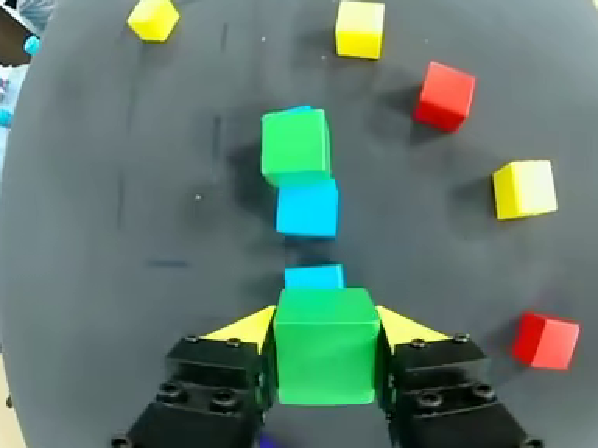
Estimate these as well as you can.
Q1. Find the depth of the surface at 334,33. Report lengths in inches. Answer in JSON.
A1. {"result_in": 8.4}

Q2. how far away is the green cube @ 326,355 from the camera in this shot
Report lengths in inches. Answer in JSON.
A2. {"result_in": 3.5}

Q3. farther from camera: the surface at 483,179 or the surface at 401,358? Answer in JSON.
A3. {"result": "surface at 483,179"}

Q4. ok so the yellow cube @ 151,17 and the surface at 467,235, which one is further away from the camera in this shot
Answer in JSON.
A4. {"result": "yellow cube @ 151,17"}

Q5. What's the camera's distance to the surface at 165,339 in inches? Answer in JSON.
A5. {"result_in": 8.2}

